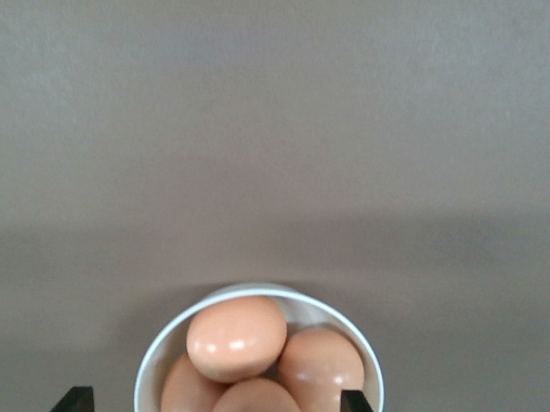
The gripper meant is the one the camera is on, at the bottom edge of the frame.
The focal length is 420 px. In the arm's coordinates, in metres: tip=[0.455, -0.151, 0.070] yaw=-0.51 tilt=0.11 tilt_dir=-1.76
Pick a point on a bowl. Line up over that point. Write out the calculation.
Bowl: at (304, 311)
Where the gripper would land: (221, 366)
Error right in the picture ≈ 0.042 m
Error up in the picture ≈ 0.012 m
Picture right, in the arm's axes = (cos(yaw), sin(yaw)) = (cos(-0.51), sin(-0.51)) = (0.873, -0.488)
Picture up, in the arm's axes = (-sin(yaw), cos(yaw)) = (0.488, 0.873)
Move = error right × picture right + error up × picture up = 0.042 × (0.873, -0.488) + 0.012 × (0.488, 0.873) = (0.043, -0.010) m
New position = tip + move = (0.455, -0.151) + (0.043, -0.010) = (0.498, -0.161) m
Length of the move = √(0.043² + (-0.010)²) = 0.044 m
Lined up already (within 0.02 m)? 0.044 ≥ 0.02, so no
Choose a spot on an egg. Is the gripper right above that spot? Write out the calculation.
Egg: at (237, 335)
Where the gripper would land: (221, 366)
Error right in the picture ≈ 0.007 m
Error up in the picture ≈ 0.013 m
Picture right, in the arm's axes = (cos(yaw), sin(yaw)) = (cos(-0.51), sin(-0.51)) = (0.873, -0.488)
Picture up, in the arm's axes = (-sin(yaw), cos(yaw)) = (0.488, 0.873)
Move = error right × picture right + error up × picture up = 0.007 × (0.873, -0.488) + 0.013 × (0.488, 0.873) = (0.012, 0.008) m
New position = tip + move = (0.455, -0.151) + (0.012, 0.008) = (0.467, -0.143) m
Length of the move = √(0.012² + 0.008²) = 0.014 m
Lined up (within 0.02 m)? 0.014 < 0.02, so yes
